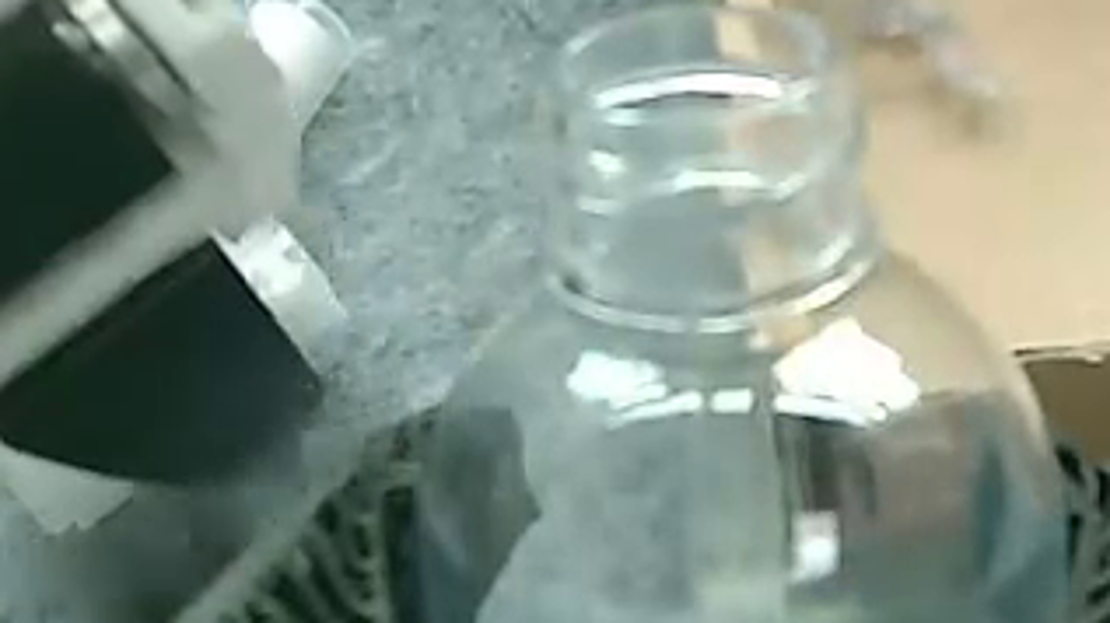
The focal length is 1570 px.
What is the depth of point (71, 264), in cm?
14.4
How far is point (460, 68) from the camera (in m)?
0.24
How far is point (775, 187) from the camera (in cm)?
9.8
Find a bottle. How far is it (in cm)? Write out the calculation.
Position in the image: (744, 516)
Edge pixels: (421, 498), (1062, 498)
Size in pixels = 1062 - 421 = 641 px
True size ≈ 4.4 cm
Depth = focal length * true size / size in pixels = 1570 * 4.4 / 641 = 10.8 cm
